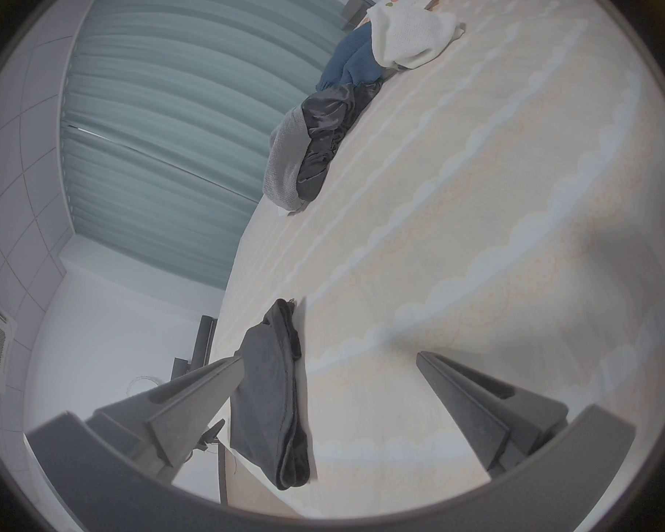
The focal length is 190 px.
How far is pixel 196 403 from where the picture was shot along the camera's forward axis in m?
0.049

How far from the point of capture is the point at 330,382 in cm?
15.0

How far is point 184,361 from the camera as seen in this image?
1.746m

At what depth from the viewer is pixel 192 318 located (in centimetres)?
210.9

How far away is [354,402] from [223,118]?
1.715 metres

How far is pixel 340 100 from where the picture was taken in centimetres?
26.4

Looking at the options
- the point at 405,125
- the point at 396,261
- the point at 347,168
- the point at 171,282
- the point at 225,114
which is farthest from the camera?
the point at 171,282

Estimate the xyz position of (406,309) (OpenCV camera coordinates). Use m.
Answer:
(0.049, 0.029, 0.119)

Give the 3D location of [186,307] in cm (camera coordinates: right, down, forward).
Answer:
(-194.4, 56.2, 210.8)

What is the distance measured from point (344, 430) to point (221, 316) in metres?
1.145

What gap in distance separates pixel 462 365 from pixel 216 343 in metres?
1.076

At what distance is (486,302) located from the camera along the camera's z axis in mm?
80

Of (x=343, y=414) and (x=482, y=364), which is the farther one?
(x=343, y=414)

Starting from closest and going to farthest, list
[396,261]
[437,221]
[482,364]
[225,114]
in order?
1. [482,364]
2. [437,221]
3. [396,261]
4. [225,114]

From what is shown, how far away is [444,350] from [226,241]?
2214 mm

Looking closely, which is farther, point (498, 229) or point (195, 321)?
point (195, 321)

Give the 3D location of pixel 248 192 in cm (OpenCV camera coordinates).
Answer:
(-75.4, -65.5, 153.9)

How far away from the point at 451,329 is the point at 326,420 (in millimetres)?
126

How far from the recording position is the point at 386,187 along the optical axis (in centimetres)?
17.5

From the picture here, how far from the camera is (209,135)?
111.4 cm

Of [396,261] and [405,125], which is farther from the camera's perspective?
[405,125]

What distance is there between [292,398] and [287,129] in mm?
394

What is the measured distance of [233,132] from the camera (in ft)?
3.750
